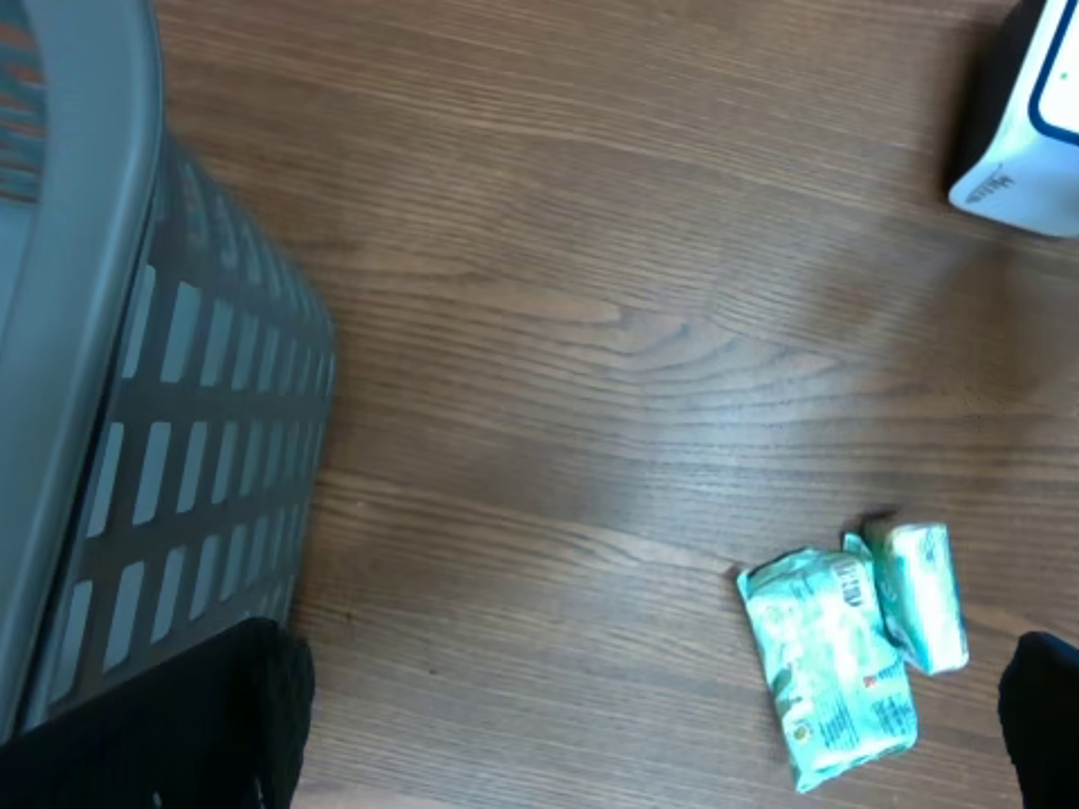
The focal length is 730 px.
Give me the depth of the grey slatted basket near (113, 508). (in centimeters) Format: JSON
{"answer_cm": 16.8}

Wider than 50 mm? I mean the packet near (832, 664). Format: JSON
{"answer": true}

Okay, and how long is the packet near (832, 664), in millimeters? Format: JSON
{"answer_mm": 113}

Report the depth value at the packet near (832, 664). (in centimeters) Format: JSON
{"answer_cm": 38.5}

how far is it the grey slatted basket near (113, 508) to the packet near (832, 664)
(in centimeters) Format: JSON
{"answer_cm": 33.0}

